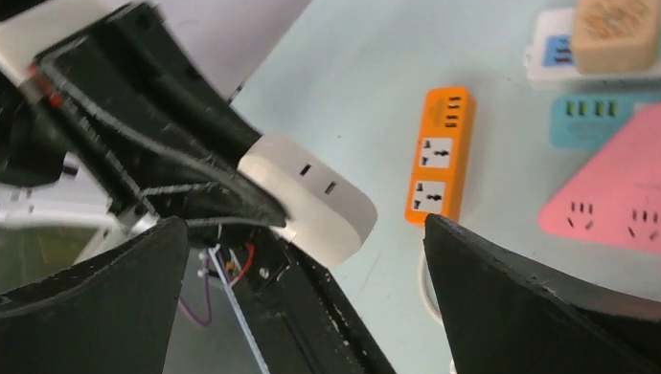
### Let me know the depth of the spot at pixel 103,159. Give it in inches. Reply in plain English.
Maybe 7.9 inches.

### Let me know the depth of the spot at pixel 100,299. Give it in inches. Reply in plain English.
Maybe 3.3 inches.

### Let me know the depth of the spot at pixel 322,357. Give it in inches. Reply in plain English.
Maybe 19.6 inches.

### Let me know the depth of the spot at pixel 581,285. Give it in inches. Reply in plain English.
Maybe 3.5 inches.

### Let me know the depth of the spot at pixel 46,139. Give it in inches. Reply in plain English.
Maybe 10.3 inches.

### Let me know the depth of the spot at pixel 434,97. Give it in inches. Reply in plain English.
Maybe 18.7 inches.

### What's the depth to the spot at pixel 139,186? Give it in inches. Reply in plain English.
8.0 inches.

